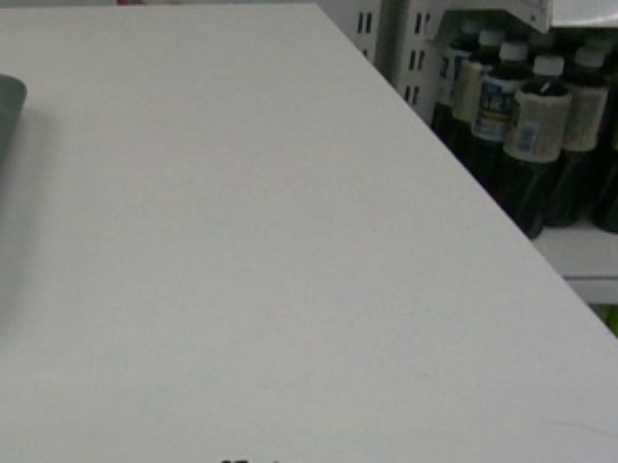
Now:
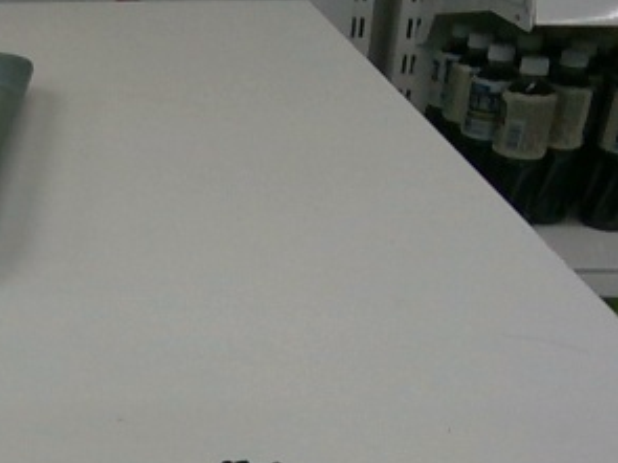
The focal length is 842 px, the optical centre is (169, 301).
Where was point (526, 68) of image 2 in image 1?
[540, 67]
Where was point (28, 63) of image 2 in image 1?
[21, 85]
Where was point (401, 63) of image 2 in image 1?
[409, 59]
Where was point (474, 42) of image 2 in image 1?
[485, 40]
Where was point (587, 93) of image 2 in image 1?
[602, 93]
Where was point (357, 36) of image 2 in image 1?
[363, 32]
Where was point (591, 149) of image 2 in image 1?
[606, 151]
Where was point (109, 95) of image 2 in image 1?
[109, 116]
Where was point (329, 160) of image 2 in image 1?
[344, 194]
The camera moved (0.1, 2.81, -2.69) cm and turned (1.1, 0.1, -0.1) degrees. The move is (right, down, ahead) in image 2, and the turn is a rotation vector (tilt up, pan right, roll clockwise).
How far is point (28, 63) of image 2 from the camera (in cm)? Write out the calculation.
Same point in image 1: (21, 85)
Lens distortion: small
Without the rotation = (21, 85) rotated by (-1.1, -0.1, 0.1) degrees = (21, 102)
Shift in y = 102 - 63 = 39 px
Pixels from centre = 102 - 301 = -199 px
Depth = (focal length * move down - pixels from centre * move ahead) / shift = (842 * 2.81 - (-199) * (-2.69)) / 39 = (2366.02 - 535.31) / 39 = 1830.71 / 39 = 46.9 cm
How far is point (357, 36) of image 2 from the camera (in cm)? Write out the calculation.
Same point in image 1: (363, 32)
Lens distortion: small
Without the rotation = (363, 32) rotated by (-1.1, -0.1, 0.1) degrees = (361, 50)
Shift in y = 50 - 36 = 14 px
Pixels from centre = 50 - 301 = -251 px
Depth = (focal length * move down - pixels from centre * move ahead) / shift = (842 * 2.81 - (-251) * (-2.69)) / 14 = (2366.02 - 675.19) / 14 = 1690.83 / 14 = 120.8 cm
